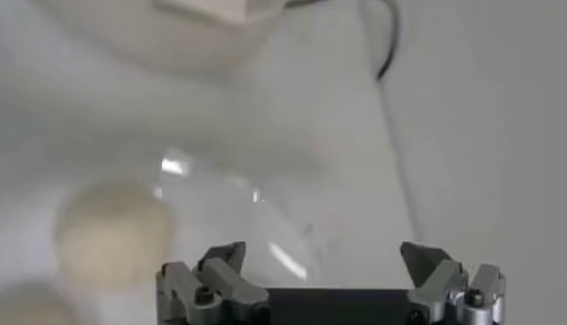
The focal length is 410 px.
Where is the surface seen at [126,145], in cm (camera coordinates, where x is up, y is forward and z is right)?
(1.4, 33.9, -12.8)

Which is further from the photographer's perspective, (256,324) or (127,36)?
(127,36)

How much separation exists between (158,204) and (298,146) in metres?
0.149

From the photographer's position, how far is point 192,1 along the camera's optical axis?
36.5cm

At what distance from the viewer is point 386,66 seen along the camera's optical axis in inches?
20.10

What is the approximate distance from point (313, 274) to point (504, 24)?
1.112 ft

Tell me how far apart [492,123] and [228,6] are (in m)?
0.300

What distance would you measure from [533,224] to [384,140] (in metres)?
0.174

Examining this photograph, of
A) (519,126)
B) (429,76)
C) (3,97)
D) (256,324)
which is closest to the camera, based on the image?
(256,324)

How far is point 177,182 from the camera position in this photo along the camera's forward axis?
1.139 ft

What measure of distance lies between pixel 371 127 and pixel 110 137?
10.80 inches

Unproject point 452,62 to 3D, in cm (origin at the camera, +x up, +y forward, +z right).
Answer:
(12.5, 49.6, 21.2)

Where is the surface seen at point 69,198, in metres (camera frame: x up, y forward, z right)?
(-0.026, 0.309, -0.157)

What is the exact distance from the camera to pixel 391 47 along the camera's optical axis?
0.527 meters

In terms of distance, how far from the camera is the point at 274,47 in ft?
1.459

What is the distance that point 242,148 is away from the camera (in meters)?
0.383

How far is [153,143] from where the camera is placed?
349 millimetres

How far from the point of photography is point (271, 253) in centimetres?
36.3

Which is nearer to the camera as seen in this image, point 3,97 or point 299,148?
point 3,97

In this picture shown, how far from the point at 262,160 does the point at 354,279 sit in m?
0.145

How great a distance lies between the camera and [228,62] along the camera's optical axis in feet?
1.359

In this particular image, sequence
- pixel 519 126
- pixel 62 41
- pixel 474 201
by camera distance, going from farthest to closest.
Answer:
pixel 474 201 > pixel 519 126 > pixel 62 41
